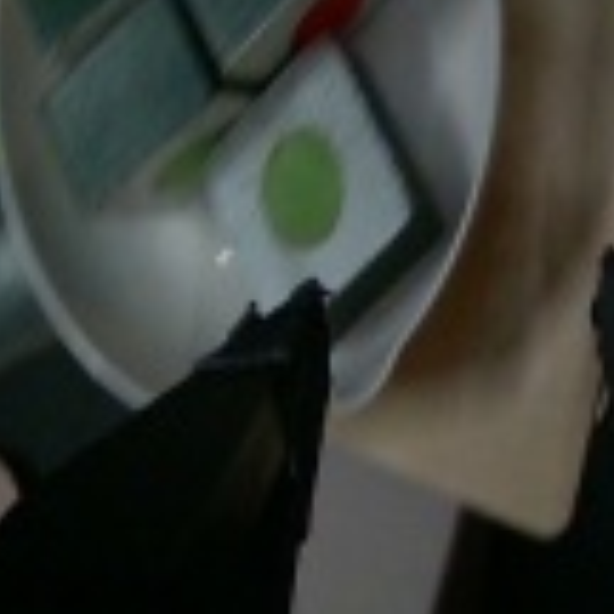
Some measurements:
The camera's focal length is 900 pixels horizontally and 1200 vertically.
1. what is distance of the pan at pixel 429,82 to the camera
Reply in plain English.
That's 7.7 inches.
2. Would you say the surface at 2,605 lies more than 5.5 inches from where the camera is? Return a boolean.
false
3. Guess how far the surface at 389,196 is from the lens. Reply in plain English.
About 7.1 inches from the camera.
4. Can you estimate how far the pan at pixel 429,82 is from the surface at 2,605? Reply in plain English.
Best guess: 5.6 inches.
5. Please compute the straight-line distance between the surface at 42,577 and the surface at 395,99. Reply in plain English.
~5.4 inches
6. Next, the distance between the surface at 389,196 and the surface at 173,366. Reply in plain English.
It comes to 2.4 inches.
7. What's the range from the camera to the surface at 173,366? Reply in plain English.
8.2 inches from the camera.
8. How far is the surface at 605,76 from the surface at 196,469? Reply in plain English.
Best guess: 5.1 inches.
